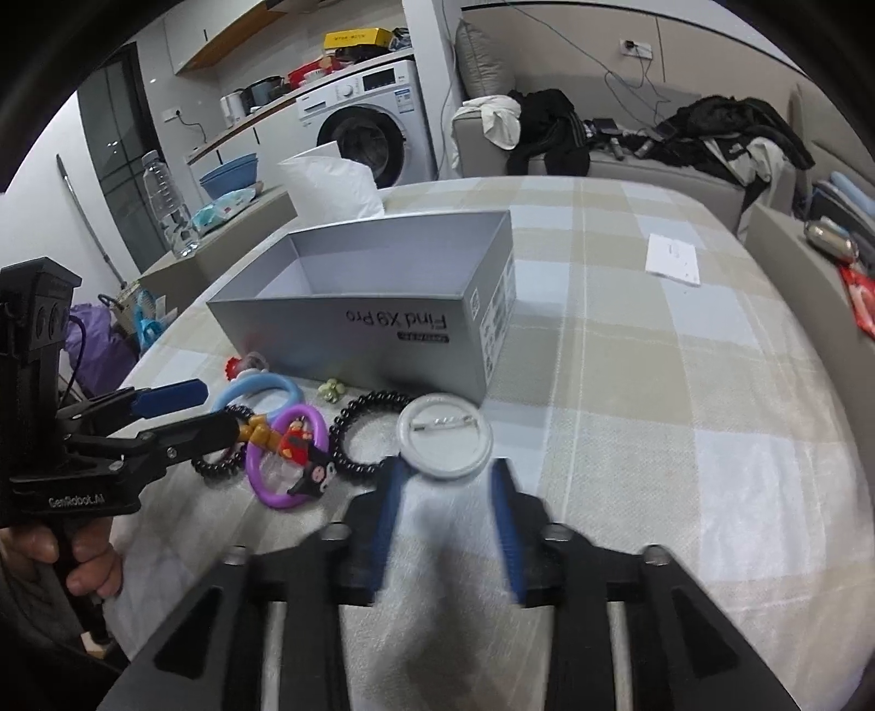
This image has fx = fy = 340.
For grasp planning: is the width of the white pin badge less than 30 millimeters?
Nope
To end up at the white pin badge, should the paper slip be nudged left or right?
left
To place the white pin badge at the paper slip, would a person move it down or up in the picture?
up
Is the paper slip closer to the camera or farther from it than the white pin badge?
farther
